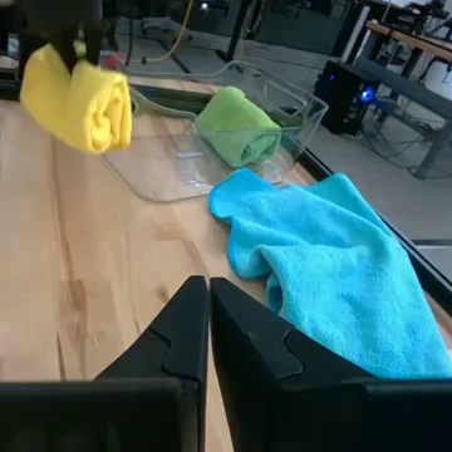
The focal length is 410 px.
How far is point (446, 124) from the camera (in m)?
3.023
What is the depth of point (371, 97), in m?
3.444
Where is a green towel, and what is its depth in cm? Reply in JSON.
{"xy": [235, 126], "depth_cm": 50.5}
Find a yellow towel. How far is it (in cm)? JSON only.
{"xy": [78, 104], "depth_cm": 33.7}
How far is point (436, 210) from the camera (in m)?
2.698
